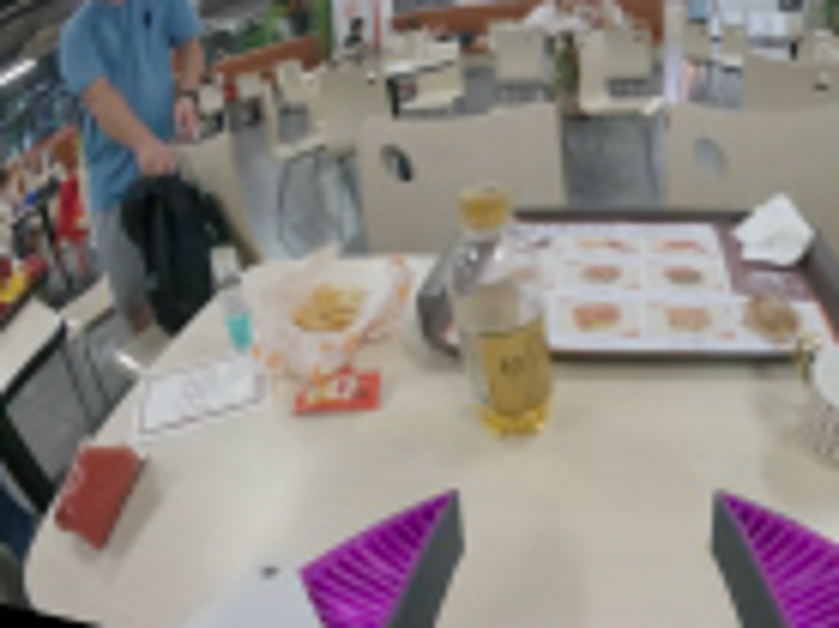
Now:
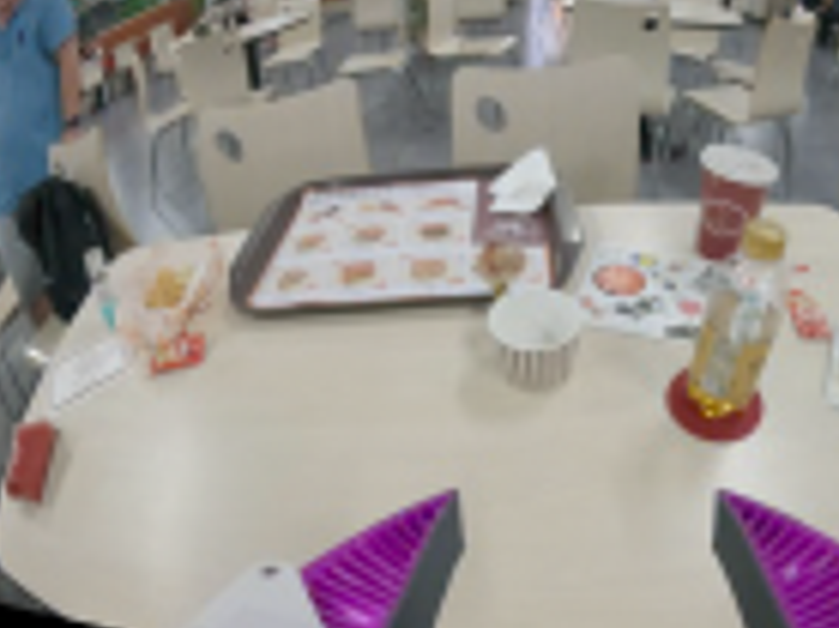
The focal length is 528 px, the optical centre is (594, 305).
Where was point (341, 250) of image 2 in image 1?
[567, 288]
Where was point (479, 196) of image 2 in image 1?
[723, 242]
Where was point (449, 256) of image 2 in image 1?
[711, 306]
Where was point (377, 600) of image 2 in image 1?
on the gripper
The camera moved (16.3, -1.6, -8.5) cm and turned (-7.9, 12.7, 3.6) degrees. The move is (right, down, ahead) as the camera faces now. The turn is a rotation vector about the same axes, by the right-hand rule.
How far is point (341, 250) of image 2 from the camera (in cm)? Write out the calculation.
In image 1: (567, 288)
Lens distortion: too large to triangulate
Estimated depth ~ 59.5 cm
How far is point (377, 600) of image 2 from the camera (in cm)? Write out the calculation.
In image 1: it moves with the camera, so can't triangulate
Estimated depth ~ 8.9 cm
